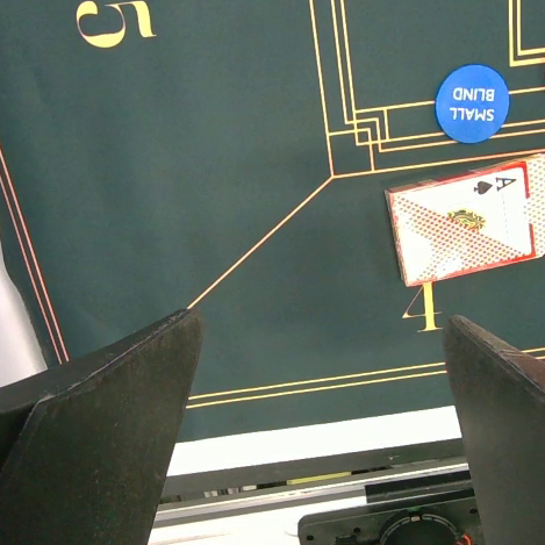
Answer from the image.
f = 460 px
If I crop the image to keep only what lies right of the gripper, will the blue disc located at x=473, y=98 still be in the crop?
yes
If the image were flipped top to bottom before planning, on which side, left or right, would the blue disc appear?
right
